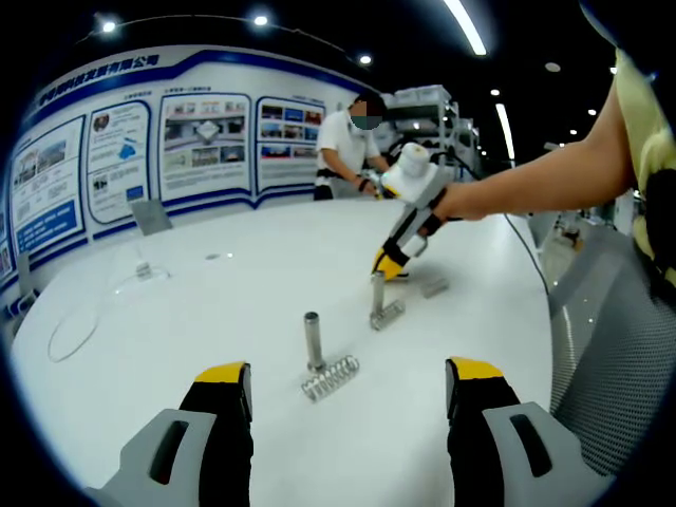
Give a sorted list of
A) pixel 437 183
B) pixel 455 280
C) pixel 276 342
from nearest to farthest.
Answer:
pixel 276 342, pixel 437 183, pixel 455 280

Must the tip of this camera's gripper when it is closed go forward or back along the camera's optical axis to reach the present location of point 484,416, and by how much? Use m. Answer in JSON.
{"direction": "back", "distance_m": 0.062}

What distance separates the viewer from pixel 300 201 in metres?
2.557

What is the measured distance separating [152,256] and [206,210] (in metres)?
1.625

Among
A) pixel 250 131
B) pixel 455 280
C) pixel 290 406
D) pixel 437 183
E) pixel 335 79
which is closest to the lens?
pixel 290 406

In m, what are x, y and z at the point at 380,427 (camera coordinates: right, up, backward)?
(0.026, -0.120, -0.126)

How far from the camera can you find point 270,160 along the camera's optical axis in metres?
2.126

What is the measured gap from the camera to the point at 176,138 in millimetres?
1353

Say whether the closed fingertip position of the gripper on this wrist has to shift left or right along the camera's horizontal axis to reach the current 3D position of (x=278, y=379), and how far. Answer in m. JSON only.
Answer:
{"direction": "left", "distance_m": 0.060}

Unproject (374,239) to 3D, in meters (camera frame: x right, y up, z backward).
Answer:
(0.078, 0.051, -0.560)

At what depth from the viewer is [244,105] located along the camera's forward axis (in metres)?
1.683

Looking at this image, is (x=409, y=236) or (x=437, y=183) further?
(x=409, y=236)

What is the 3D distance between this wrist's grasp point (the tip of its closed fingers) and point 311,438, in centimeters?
7.0

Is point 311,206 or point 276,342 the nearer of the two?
point 276,342

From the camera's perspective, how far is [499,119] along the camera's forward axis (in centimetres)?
294.8

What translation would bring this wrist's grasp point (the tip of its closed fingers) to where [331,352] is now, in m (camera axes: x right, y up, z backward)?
(-0.016, -0.031, -0.088)

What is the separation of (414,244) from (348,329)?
0.459ft

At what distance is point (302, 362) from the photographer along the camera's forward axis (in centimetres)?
18.9

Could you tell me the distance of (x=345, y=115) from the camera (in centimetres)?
122.1

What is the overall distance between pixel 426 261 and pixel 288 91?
2.557 meters

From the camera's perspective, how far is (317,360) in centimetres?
17.5

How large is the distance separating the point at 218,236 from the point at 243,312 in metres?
0.458

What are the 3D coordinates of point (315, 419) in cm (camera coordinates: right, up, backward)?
(-2.1, -11.7, -13.2)

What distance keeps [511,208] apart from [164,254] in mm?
756

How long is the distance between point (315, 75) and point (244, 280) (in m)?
2.893

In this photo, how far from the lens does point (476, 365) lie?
87 mm

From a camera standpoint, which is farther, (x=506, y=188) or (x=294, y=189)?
(x=294, y=189)
